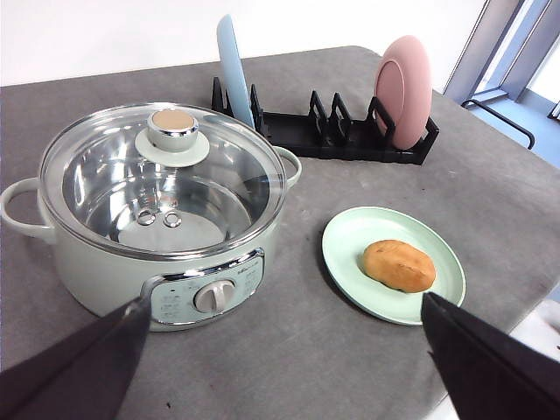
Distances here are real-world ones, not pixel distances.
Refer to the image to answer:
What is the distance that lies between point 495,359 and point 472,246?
0.610 m

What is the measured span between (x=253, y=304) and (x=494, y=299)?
1.138ft

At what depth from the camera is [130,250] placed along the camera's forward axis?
0.330 meters

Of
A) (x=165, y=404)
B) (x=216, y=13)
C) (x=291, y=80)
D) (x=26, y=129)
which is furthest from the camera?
(x=291, y=80)

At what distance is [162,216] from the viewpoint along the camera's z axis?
507 mm

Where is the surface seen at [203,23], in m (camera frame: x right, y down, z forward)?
(-0.191, -0.405, 0.870)

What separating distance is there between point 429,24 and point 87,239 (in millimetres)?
1420

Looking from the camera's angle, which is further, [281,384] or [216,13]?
[216,13]

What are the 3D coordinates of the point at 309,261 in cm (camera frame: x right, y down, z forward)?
(2.5, 7.2, 55.0)

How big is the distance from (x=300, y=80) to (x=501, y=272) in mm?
613

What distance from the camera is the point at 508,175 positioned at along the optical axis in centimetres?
82.7

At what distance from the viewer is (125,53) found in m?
0.805

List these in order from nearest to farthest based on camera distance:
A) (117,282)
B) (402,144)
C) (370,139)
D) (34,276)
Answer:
(117,282) < (34,276) < (402,144) < (370,139)

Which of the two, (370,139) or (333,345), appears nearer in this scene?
(333,345)

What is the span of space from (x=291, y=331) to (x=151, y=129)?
0.270 m

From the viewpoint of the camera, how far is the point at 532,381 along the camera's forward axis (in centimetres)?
7.7

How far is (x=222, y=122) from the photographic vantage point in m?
0.501

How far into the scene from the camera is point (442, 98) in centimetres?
105.1

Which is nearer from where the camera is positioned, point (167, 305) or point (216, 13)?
point (167, 305)

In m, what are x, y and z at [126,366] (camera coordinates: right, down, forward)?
(-0.044, 0.042, 0.108)

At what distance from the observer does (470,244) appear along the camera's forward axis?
0.645 metres

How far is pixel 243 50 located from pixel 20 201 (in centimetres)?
64.5

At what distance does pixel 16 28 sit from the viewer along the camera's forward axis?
65.6 cm
